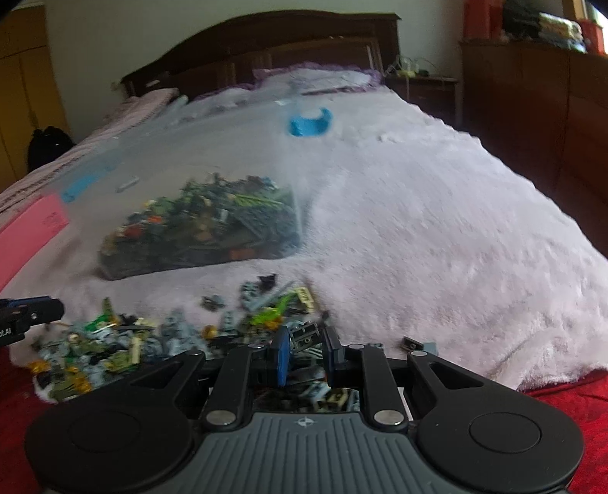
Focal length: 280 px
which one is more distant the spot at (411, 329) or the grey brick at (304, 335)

The spot at (411, 329)

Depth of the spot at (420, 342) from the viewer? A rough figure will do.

~17 centimeters

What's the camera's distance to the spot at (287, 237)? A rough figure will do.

~26 centimeters

